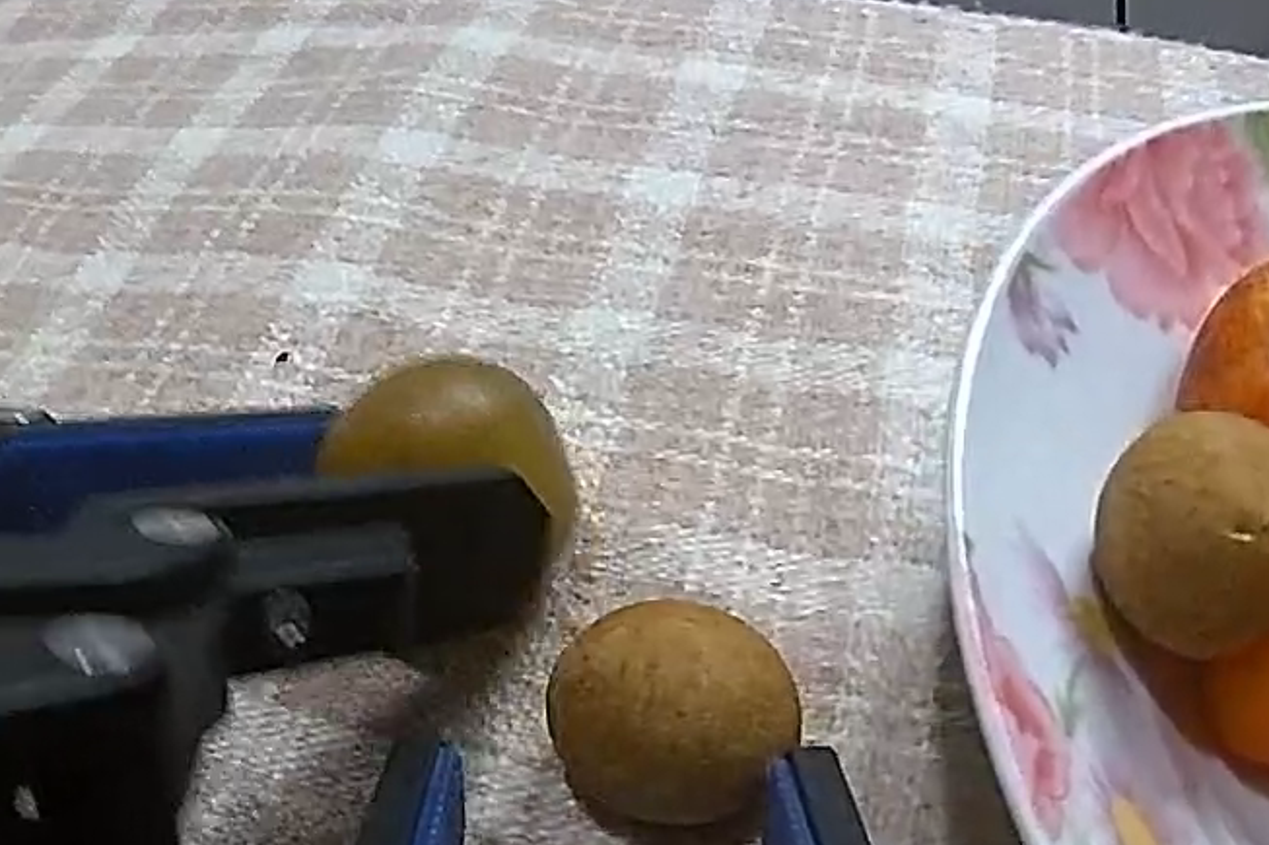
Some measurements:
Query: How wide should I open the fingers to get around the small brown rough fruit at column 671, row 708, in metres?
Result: 0.027 m
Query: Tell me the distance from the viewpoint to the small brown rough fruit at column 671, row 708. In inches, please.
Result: 4.9 in
